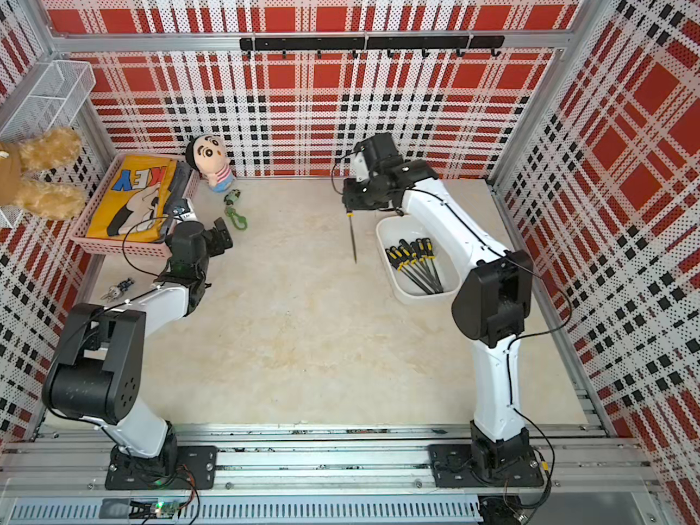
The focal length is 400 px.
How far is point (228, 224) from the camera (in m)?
1.14
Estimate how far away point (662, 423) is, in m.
0.73
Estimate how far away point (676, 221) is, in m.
0.69
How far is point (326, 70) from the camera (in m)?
1.00
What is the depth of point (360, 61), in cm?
98.6
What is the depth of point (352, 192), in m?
0.85
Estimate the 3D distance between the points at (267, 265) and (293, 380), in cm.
30.1
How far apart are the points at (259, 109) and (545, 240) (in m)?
0.84
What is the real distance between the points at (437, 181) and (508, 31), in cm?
51.8
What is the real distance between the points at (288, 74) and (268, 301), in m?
0.57
